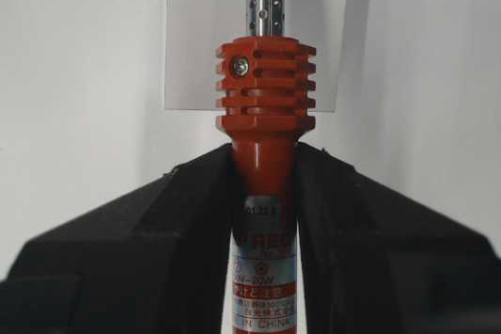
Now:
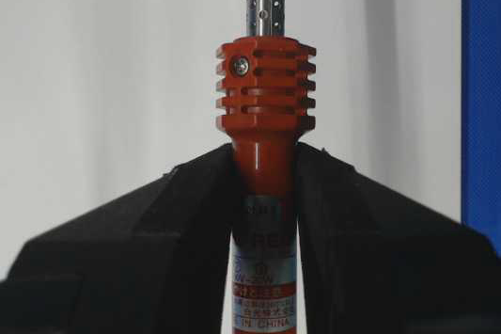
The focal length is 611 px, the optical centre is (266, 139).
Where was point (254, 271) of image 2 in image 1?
moved
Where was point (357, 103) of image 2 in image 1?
hidden
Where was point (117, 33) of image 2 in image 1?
hidden
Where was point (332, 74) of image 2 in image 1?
hidden
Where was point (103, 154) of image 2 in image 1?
hidden
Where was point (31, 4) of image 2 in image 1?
[58, 161]
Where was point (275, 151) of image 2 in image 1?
moved
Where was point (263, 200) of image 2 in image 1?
moved
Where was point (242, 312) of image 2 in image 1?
moved
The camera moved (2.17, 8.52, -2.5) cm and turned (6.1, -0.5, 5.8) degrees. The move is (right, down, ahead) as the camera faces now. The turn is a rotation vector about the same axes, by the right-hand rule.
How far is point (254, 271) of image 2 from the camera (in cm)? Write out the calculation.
Match in image 1: it moved, so can't triangulate
Depth ≈ 14.8 cm
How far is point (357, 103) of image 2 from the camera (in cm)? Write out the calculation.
Match in image 1: hidden, so can't triangulate
Depth ≈ 25.8 cm
